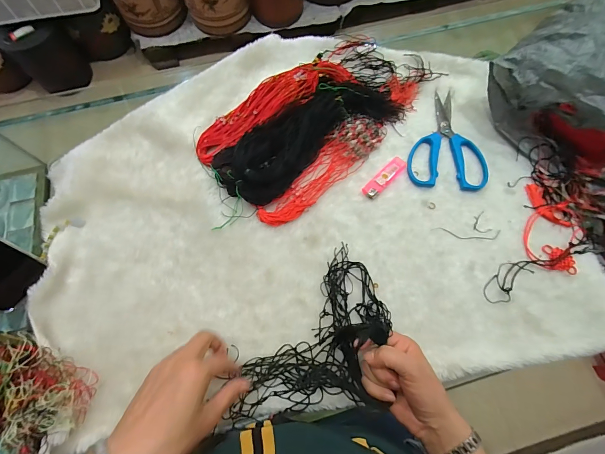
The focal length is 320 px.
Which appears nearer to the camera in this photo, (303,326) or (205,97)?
(303,326)

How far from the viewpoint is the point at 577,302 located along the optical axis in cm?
42.1

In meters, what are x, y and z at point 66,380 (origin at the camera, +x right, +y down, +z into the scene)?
(-0.279, 0.181, 0.374)

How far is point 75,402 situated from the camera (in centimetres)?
36.6

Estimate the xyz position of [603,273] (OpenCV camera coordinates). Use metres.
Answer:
(0.416, 0.064, 0.438)

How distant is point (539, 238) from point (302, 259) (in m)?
0.337

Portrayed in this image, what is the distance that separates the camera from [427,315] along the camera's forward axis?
0.418 metres

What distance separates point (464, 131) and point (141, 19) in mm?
1555

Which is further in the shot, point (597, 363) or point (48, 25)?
point (48, 25)

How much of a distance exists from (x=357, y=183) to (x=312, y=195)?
72 millimetres

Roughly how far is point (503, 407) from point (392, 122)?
1.236m

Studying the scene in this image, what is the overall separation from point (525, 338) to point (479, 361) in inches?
2.83

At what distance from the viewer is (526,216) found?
1.508 ft

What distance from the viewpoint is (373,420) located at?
0.399 metres

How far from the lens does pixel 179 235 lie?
448mm

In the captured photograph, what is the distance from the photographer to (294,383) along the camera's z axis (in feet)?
1.265

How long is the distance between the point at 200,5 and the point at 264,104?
1.280 m

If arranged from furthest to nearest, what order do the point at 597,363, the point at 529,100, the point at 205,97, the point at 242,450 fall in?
the point at 597,363 → the point at 205,97 → the point at 529,100 → the point at 242,450

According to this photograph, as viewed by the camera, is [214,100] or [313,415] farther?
[214,100]

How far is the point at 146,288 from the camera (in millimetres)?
427

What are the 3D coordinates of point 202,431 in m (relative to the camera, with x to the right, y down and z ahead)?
(-0.089, 0.182, 0.282)

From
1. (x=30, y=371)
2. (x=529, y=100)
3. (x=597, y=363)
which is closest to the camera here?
(x=30, y=371)

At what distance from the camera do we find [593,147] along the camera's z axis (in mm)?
454
